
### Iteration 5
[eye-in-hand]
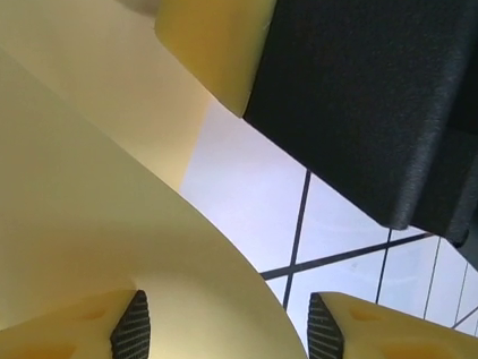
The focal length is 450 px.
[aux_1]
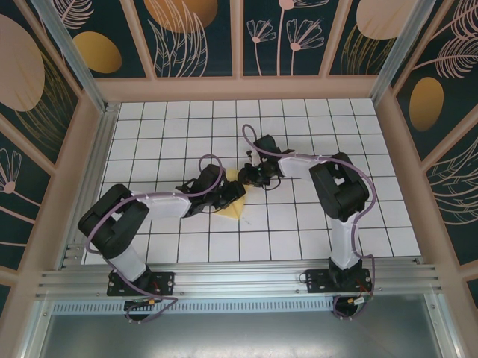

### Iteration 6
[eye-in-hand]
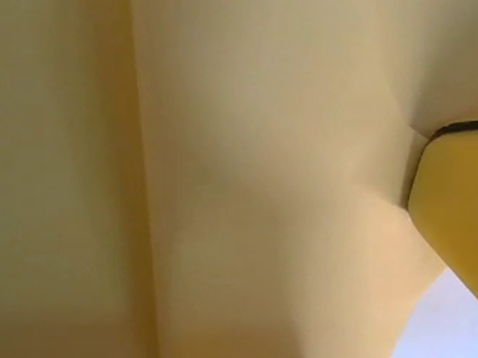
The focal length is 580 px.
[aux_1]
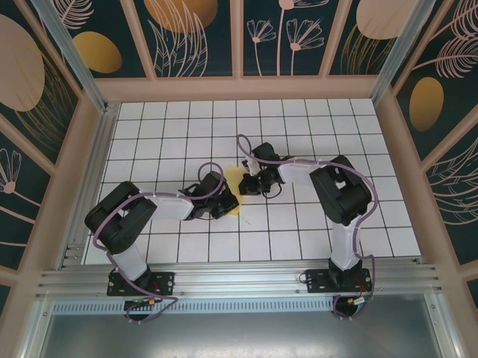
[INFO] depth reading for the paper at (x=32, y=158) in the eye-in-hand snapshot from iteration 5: 9.5 centimetres
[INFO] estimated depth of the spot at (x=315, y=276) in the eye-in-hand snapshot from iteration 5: 21.0 centimetres
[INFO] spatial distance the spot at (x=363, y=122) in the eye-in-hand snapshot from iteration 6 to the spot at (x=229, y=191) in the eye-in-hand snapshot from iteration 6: 2.4 centimetres
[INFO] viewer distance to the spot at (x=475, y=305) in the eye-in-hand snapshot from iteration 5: 48.5 centimetres
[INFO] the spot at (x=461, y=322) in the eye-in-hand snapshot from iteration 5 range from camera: 45.2 centimetres
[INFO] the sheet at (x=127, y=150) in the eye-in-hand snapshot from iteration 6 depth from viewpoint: 6.6 centimetres
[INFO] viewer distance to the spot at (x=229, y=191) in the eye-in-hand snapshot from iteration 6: 7.5 centimetres
